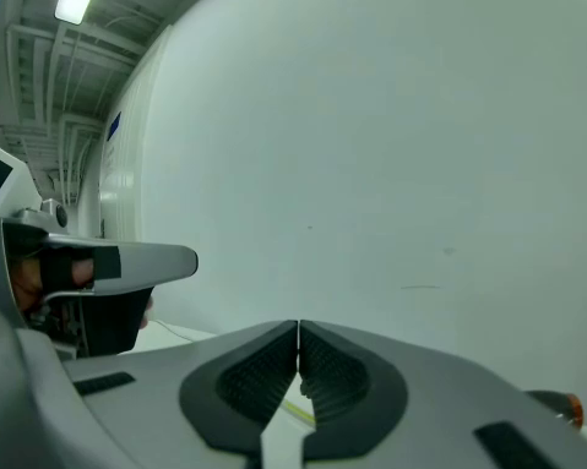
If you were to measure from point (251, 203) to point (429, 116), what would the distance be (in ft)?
0.940

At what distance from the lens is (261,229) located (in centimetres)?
30.4

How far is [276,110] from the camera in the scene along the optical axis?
0.868 feet

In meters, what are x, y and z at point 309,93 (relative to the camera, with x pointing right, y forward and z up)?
(0.023, 0.236, 0.211)

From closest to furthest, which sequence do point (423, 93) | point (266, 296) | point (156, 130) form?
point (423, 93) < point (266, 296) < point (156, 130)

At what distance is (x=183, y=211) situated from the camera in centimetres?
39.3

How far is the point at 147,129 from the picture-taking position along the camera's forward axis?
0.478 meters

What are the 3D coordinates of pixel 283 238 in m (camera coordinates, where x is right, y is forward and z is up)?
(-0.015, 0.286, -0.006)

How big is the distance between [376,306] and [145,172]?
0.703 metres

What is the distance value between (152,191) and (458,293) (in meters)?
0.700

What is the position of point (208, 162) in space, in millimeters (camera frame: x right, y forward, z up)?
(-173, 345, 147)

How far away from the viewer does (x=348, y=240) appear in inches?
9.46

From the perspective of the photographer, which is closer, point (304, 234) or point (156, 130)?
point (304, 234)

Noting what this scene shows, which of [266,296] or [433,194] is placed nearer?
[433,194]

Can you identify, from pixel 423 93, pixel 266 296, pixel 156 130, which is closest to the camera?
pixel 423 93

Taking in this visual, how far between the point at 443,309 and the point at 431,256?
0.229 ft

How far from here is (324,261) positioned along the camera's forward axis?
261 millimetres

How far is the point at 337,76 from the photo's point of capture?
0.696 feet

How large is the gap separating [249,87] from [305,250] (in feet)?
1.022

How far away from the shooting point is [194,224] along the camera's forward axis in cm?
37.8

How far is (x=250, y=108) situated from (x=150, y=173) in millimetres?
403

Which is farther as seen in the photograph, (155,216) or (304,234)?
(155,216)

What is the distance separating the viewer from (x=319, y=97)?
0.230 metres
